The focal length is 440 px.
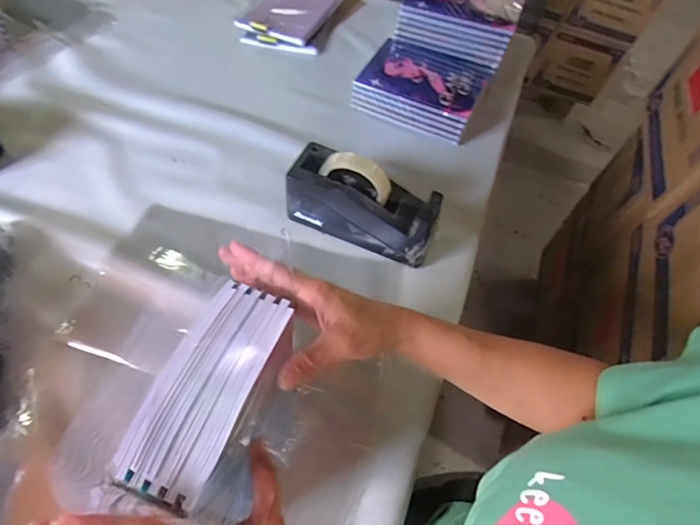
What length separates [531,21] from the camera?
169.5cm

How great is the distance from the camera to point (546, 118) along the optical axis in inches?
79.14

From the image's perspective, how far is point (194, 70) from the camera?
76.2cm

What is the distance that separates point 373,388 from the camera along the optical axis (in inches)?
19.93

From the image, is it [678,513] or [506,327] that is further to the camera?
[506,327]

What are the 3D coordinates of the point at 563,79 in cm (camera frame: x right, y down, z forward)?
(89.4, -76.6, 188.5)

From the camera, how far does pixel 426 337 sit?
0.366 metres

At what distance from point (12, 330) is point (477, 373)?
0.521m

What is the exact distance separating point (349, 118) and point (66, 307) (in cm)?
51.8

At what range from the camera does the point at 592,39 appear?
5.767 feet

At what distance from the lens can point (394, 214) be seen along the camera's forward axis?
0.565 m

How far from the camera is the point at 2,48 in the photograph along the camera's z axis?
75.8cm

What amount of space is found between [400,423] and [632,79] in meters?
2.626

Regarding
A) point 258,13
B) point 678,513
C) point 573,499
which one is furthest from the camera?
point 258,13

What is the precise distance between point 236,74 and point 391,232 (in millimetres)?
448

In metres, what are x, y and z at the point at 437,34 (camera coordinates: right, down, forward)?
(0.151, -0.392, 0.766)

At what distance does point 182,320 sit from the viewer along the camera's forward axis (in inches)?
20.53

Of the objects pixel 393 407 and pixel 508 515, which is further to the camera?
pixel 393 407

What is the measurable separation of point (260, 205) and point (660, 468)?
0.532m

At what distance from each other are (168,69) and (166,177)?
242mm

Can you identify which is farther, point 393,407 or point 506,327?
point 506,327

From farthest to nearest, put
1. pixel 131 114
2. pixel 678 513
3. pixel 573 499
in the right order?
pixel 131 114, pixel 573 499, pixel 678 513

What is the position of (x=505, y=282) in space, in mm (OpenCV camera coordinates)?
(542, 69, 1563)
